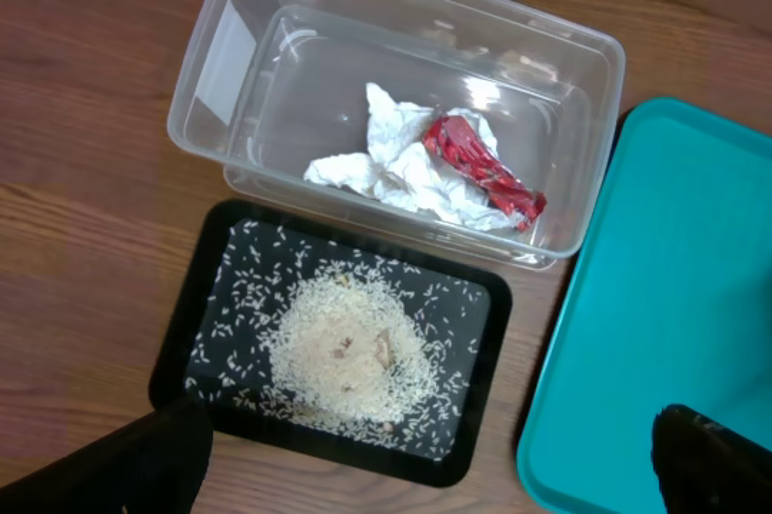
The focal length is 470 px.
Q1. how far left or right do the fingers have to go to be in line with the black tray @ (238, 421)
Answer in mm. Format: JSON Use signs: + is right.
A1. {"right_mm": -173}

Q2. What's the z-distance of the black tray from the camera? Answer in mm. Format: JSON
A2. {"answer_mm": 407}

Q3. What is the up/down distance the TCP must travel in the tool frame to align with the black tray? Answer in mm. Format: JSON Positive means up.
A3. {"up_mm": -236}

